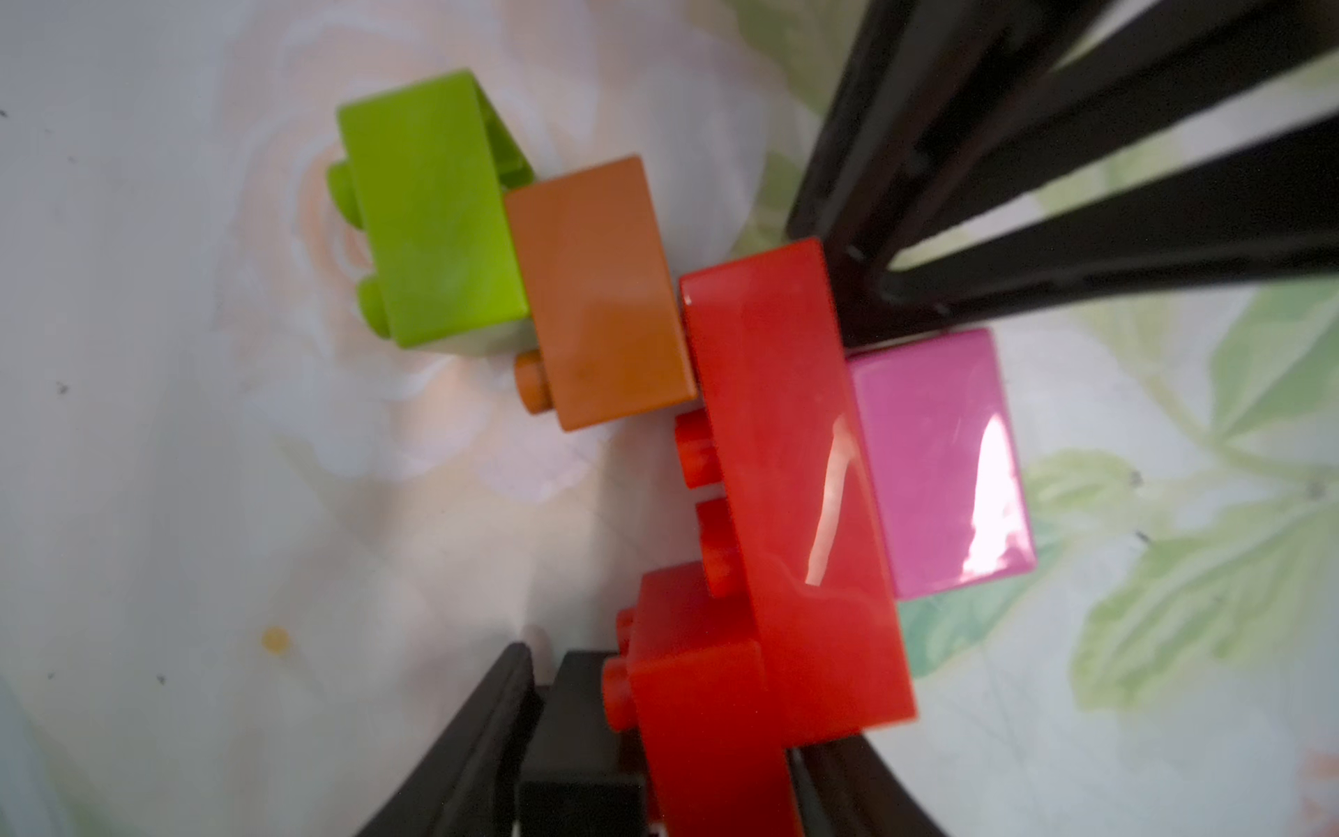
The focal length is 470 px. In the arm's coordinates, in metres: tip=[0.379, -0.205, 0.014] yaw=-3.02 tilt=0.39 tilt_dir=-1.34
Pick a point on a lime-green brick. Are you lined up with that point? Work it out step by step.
Lime-green brick: at (434, 161)
Where the gripper would land: (655, 670)
Gap right in the image ≈ -0.032 m
Gap up in the image ≈ 0.085 m
Image right, in the arm's axes = (cos(yaw), sin(yaw)) = (cos(-3.02), sin(-3.02)) = (-0.993, -0.121)
Image up, in the arm's axes = (-sin(yaw), cos(yaw)) = (0.121, -0.993)
Move = gap right × image right + gap up × image up = -0.032 × (-0.993, -0.121) + 0.085 × (0.121, -0.993) = (0.042, -0.081) m
Target = tip + move = (0.379, -0.205) + (0.042, -0.081) = (0.421, -0.286) m
Distance to move = √(0.042² + (-0.081)²) = 0.091 m
Lined up (within 0.02 m)? 0.091 ≥ 0.02, so no
